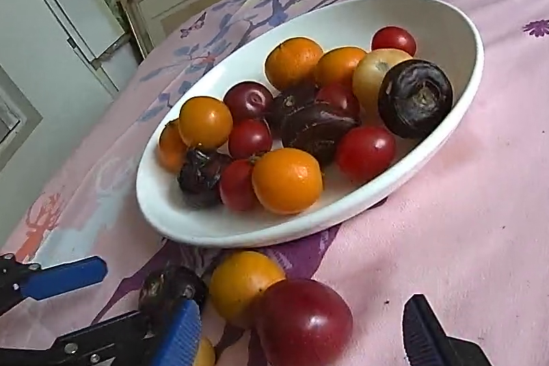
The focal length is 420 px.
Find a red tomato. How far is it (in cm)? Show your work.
Location: (366, 152)
Edges: (340, 168), (392, 134)
Size in the image = √((392 - 340)² + (168 - 134)²) = 62 px
Physical size ≈ 3.2 cm
Distance from the camera = focal length × physical size / size in the image = 420 × 3.2 / 62 = 21.7 cm
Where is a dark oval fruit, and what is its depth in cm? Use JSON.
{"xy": [416, 89], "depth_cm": 21.0}
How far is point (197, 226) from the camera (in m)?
0.251
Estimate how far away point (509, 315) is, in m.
0.149
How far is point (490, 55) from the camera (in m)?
0.263
